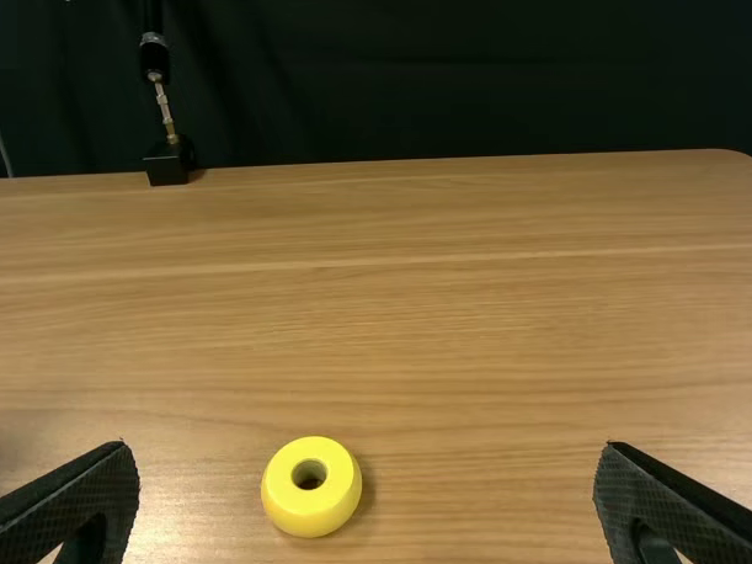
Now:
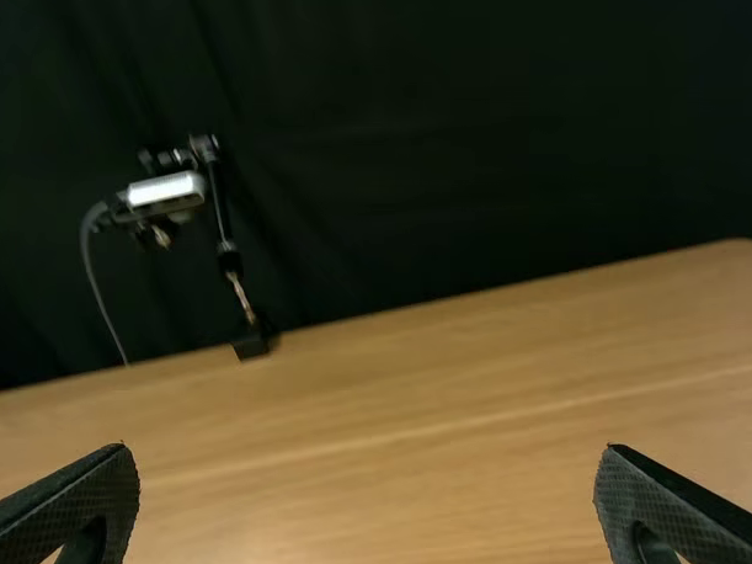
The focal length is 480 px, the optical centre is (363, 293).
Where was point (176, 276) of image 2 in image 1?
[91, 87]
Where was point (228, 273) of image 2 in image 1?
[150, 74]
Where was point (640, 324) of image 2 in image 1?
[611, 200]
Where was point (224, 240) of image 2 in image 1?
[151, 30]
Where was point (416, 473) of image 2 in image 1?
[336, 298]
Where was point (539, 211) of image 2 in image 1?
[521, 85]
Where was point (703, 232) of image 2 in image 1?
[683, 145]
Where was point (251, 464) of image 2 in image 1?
[137, 274]
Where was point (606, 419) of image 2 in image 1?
[563, 272]
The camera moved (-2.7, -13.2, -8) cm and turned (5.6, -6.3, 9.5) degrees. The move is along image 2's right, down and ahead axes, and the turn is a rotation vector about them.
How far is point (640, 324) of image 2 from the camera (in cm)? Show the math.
Same point in image 1: (611, 200)
Lens distortion: small
Without the rotation = (611, 200) rotated by (-5.6, 6.3, -9.5) degrees = (660, 198)
Disparity in y = 198 - 324 = -126 px
Pixels from centre = 198 - 293 = -95 px
Depth = (focal length · move down - pixels from centre · move ahead) / disparity = (480 · (-13.2) - (-95) · (-8)) / (-126) = (-6336 - 760) / (-126) = -7096 / (-126) = 56.3 cm
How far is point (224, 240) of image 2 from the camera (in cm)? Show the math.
Same point in image 1: (151, 30)
Lens distortion: small
Without the rotation = (151, 30) rotated by (-5.6, 6.3, -9.5) degrees = (186, 128)
Disparity in y = 128 - 240 = -112 px
Pixels from centre = 128 - 293 = -165 px
Depth = (focal length · move down - pixels from centre · move ahead) / disparity = (480 · (-13.2) - (-165) · (-8)) / (-112) = (-6336 - 1320) / (-112) = -7656 / (-112) = 68.4 cm
